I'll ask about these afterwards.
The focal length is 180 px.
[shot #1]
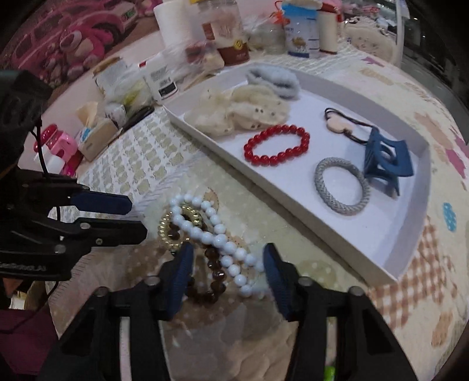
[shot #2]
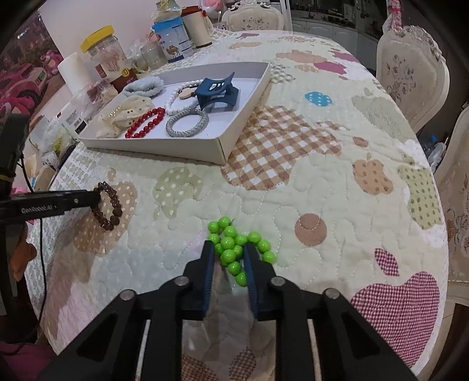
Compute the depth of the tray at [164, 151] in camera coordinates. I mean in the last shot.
In camera coordinates, the tray at [164, 151] has a depth of 18 cm.
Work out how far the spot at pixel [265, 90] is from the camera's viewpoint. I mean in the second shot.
Along the camera's viewing axis, the spot at pixel [265, 90] is 23 cm out.
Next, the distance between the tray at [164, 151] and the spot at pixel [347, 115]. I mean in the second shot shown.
The real-world distance between the tray at [164, 151] and the spot at pixel [347, 115] is approximately 23 cm.
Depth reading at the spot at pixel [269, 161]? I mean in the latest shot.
From the lens, the spot at pixel [269, 161] is about 16 cm away.
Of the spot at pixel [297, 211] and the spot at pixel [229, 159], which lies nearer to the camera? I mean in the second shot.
The nearer to the camera, of the spot at pixel [297, 211] and the spot at pixel [229, 159], is the spot at pixel [297, 211].
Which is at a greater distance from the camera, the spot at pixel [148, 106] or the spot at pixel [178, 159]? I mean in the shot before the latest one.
Between the spot at pixel [148, 106] and the spot at pixel [178, 159], the more distant from the lens is the spot at pixel [148, 106].
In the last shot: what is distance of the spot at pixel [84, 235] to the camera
Relative to the camera, the spot at pixel [84, 235] sits at a depth of 17 cm.
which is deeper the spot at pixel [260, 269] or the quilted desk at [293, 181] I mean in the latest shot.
In terms of distance to the camera, between the spot at pixel [260, 269] and the quilted desk at [293, 181] the larger belongs to the quilted desk at [293, 181].
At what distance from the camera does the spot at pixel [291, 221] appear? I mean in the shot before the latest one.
The estimated depth of the spot at pixel [291, 221] from the camera is 14 cm.
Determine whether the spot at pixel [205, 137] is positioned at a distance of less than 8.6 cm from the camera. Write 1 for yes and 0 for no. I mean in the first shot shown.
0
